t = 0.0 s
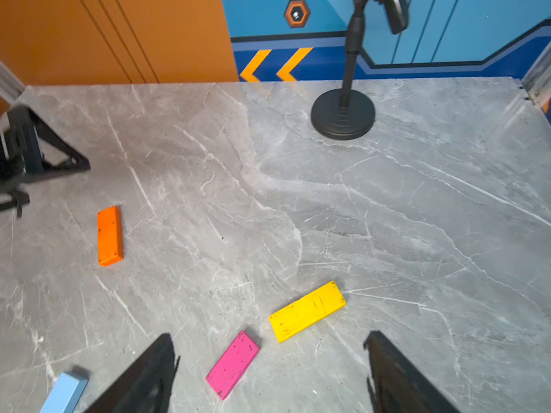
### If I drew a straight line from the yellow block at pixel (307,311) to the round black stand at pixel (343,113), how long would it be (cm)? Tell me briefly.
Roughly 32.1 cm in a straight line.

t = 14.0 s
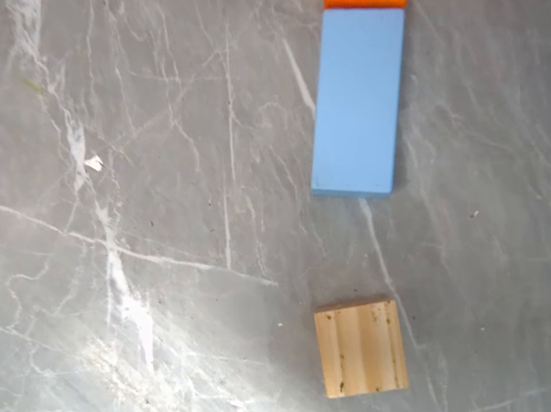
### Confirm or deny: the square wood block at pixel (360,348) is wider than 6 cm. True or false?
False

